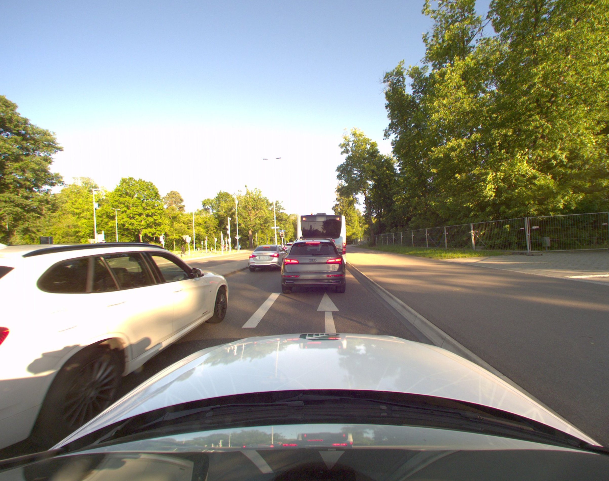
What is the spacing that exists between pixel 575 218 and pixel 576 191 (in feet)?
6.74

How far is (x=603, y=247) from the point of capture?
44.0 feet

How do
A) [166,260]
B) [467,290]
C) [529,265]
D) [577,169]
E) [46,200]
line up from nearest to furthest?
[166,260] → [467,290] → [529,265] → [577,169] → [46,200]

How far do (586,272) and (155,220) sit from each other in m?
82.8

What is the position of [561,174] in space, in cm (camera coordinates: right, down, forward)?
(1467, -374, 1325)

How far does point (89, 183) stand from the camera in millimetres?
72736

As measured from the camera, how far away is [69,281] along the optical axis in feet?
6.96

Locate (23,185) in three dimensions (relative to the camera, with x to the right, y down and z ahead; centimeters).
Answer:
(-3122, -608, 2894)

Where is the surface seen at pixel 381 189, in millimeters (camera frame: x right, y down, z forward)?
(13322, -8597, 41375)

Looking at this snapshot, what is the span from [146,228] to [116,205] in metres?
11.3

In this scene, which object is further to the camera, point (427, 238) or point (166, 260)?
point (427, 238)

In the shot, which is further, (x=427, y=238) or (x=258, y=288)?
(x=427, y=238)

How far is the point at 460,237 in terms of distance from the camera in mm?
18608

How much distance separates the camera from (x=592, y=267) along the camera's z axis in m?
7.63

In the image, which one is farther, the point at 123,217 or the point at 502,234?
the point at 123,217

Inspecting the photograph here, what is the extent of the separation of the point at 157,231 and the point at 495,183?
7804 centimetres

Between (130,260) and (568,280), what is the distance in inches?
370

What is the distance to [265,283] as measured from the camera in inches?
362

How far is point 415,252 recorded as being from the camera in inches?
715

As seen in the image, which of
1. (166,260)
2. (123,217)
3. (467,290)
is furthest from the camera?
(123,217)

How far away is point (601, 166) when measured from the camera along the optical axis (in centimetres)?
1396

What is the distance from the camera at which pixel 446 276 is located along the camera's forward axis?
7.80 meters

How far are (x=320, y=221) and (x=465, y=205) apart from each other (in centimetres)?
1134
